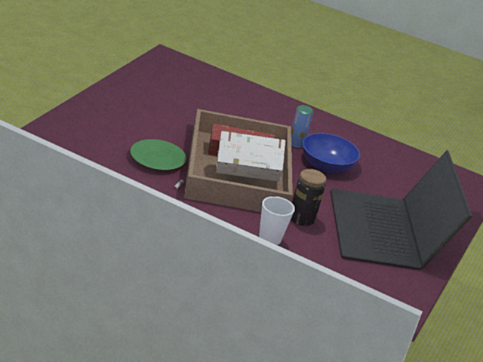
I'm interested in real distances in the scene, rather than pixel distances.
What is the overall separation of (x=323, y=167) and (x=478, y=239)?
163.7 centimetres

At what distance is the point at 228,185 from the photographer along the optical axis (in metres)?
2.952

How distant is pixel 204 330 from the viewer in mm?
2725

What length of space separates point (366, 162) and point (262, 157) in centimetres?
47.8

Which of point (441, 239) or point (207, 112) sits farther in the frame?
point (207, 112)

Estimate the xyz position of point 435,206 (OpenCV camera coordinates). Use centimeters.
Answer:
(55.6, 7.2, 299.1)

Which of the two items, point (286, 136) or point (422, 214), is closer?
point (422, 214)

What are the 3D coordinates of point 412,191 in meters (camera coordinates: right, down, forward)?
(0.516, 0.033, 3.155)

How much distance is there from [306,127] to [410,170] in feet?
1.209

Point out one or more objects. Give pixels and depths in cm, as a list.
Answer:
- jar [308, 197]: 292.0 cm
- box [250, 156]: 301.9 cm

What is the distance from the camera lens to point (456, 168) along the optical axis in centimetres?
344.1

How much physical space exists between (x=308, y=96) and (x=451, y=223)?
264.3 cm

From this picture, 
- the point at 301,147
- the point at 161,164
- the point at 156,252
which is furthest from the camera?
the point at 301,147

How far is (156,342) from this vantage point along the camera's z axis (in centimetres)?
281.9

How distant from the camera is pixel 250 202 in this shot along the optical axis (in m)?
2.980

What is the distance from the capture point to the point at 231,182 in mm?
2954

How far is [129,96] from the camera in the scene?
341.6 cm

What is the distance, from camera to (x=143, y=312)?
279.4 centimetres
